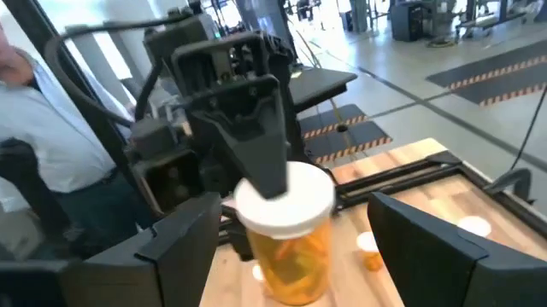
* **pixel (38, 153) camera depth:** 0.822 m
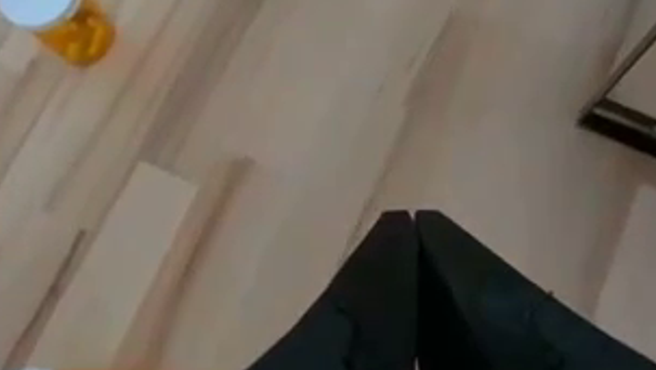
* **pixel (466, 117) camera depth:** 0.415 m
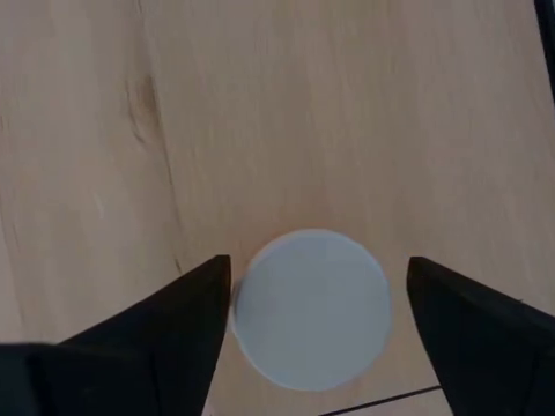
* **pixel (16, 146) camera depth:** 0.211 m
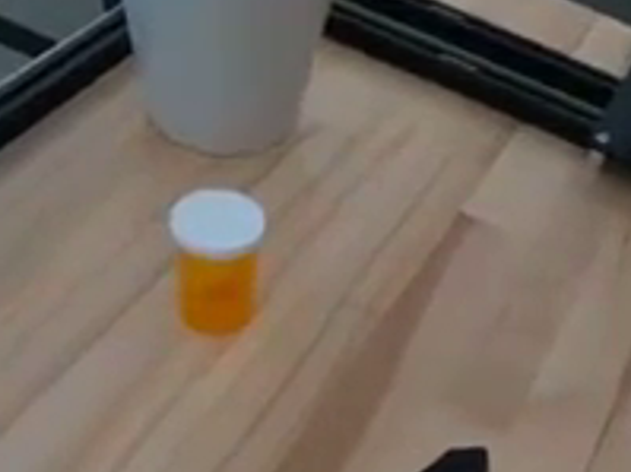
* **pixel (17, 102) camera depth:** 0.680 m
